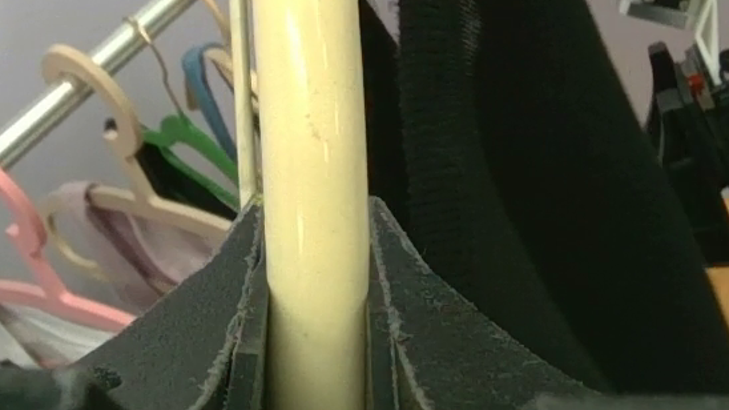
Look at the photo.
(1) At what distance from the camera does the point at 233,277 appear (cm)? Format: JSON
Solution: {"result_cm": 10.5}
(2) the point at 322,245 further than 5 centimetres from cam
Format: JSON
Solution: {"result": true}
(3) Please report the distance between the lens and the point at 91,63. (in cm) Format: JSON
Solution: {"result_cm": 47.4}
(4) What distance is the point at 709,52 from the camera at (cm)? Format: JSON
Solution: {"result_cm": 46.8}
